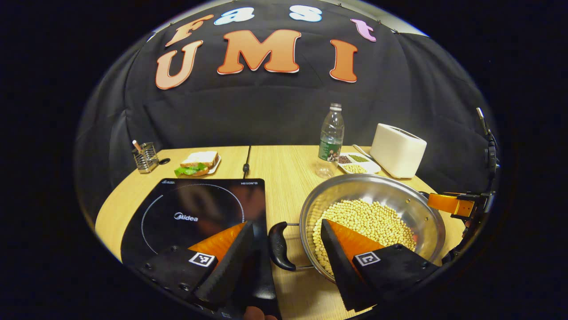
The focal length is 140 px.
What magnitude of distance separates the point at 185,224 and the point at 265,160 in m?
0.360

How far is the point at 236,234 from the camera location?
0.111 meters

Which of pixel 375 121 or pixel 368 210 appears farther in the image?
pixel 375 121

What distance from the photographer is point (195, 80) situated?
0.465 m

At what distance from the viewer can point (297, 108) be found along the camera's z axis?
1.978 feet

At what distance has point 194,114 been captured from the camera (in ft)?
1.838

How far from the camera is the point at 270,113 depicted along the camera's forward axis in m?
0.610

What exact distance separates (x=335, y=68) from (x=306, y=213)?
64.9 centimetres

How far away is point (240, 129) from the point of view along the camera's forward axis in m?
0.638

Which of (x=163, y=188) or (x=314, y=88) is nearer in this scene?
(x=163, y=188)

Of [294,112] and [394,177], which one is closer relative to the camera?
[394,177]

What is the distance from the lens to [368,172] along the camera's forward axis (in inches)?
15.51

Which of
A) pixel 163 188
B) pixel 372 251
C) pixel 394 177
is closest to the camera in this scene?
pixel 372 251

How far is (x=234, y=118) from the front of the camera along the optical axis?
0.606 m

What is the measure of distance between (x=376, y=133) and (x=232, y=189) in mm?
536

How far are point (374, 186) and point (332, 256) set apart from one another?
229mm

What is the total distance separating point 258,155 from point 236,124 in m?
0.232

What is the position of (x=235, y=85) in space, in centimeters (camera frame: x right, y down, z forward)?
(-21.1, -37.4, 51.8)

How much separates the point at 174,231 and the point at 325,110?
2.282 ft

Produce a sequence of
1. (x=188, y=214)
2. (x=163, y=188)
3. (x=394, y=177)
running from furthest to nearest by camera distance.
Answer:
(x=394, y=177) > (x=163, y=188) > (x=188, y=214)

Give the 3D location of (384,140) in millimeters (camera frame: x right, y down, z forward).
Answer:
(365, -83, 411)

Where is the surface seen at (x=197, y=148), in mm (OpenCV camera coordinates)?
(-427, -69, 613)

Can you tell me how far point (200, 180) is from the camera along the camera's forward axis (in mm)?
279
